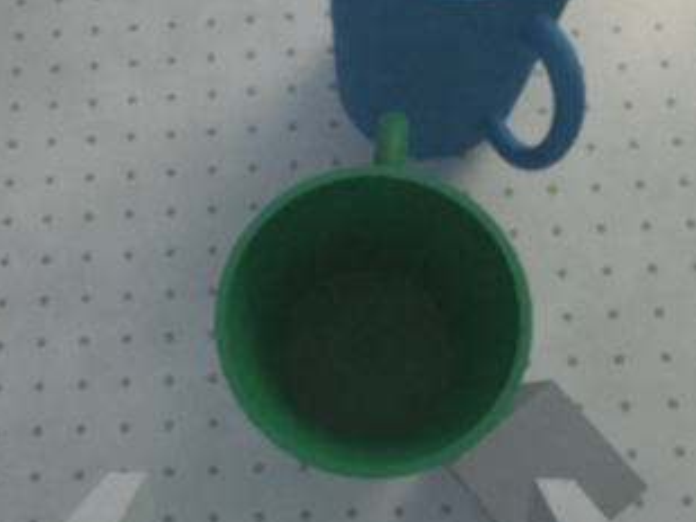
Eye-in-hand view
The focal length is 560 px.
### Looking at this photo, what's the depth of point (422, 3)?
174 millimetres.

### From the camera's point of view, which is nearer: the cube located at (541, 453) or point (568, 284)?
The cube located at (541, 453).

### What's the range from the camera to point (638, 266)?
257 millimetres.

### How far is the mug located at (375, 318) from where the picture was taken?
249 millimetres.

